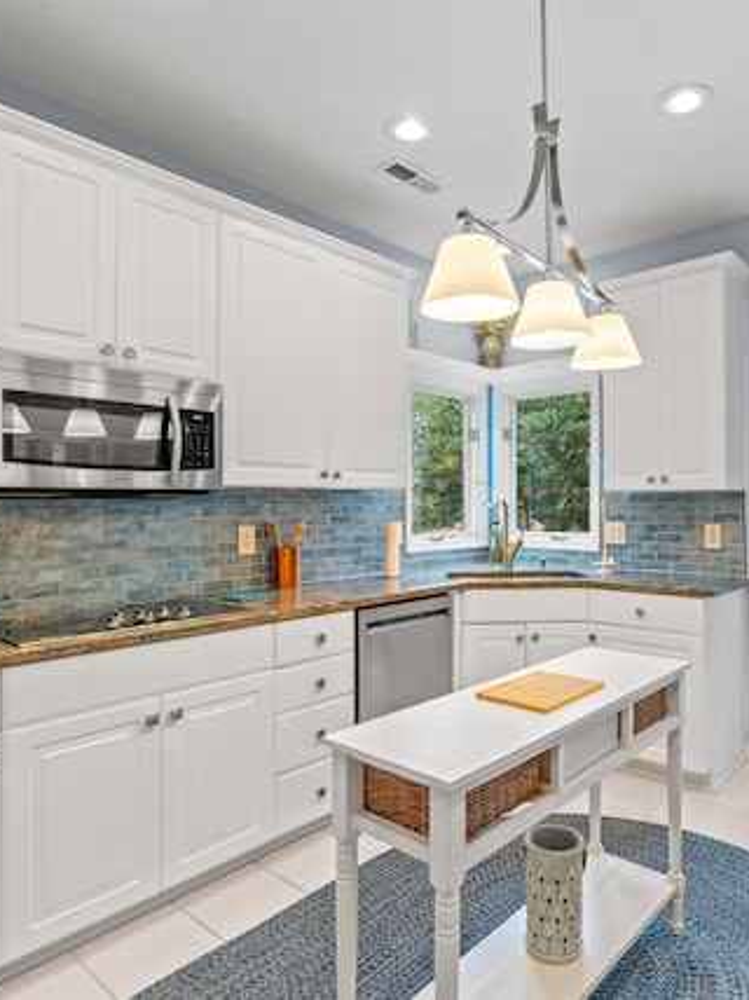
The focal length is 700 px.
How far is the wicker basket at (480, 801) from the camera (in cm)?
153.4
